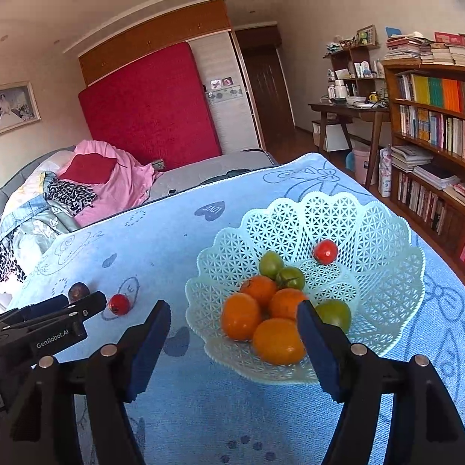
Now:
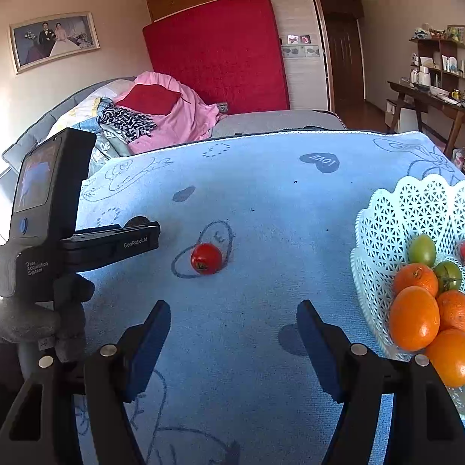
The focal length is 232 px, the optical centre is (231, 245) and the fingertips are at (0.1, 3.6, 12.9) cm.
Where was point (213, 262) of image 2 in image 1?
[123, 306]
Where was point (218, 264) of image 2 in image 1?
[128, 307]
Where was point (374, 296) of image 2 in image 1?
[218, 307]
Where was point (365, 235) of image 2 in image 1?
[210, 266]
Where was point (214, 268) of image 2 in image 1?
[124, 310]
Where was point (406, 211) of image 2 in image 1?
[256, 237]
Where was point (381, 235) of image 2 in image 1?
[230, 262]
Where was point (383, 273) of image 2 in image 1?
[233, 290]
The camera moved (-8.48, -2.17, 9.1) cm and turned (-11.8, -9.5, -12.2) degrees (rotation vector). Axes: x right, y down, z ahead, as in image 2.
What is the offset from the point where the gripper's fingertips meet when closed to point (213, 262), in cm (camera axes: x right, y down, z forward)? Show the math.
In image 1: (123, 306)
Lens distortion: too large to triangulate
Depth ≈ 20.5 cm
Right of the camera = (x − centre x) × depth ÷ focal length = (213 − 231) × 20.5 ÷ 232 = -1.6 cm
Down from the camera = (y − centre y) × depth ÷ focal length = (262 − 245) × 20.5 ÷ 232 = 1.5 cm
Offset = (right, down, depth) − fingertips = (-1.6, 1.5, 20.5) − (0.1, 3.6, 12.9) = (-1.7, -2.1, 7.6) cm
Between the fingers? no
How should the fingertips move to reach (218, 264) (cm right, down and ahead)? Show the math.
In image 1: (128, 307)
Lens distortion: too large to triangulate
Depth ≈ 21.0 cm
Right of the camera = (x − centre x) × depth ÷ focal length = (218 − 231) × 21.0 ÷ 232 = -1.2 cm
Down from the camera = (y − centre y) × depth ÷ focal length = (264 − 245) × 21.0 ÷ 232 = 1.7 cm
Offset = (right, down, depth) − fingertips = (-1.2, 1.7, 21.0) − (0.1, 3.6, 12.9) = (-1.3, -1.9, 8.1) cm
Between the fingers? no
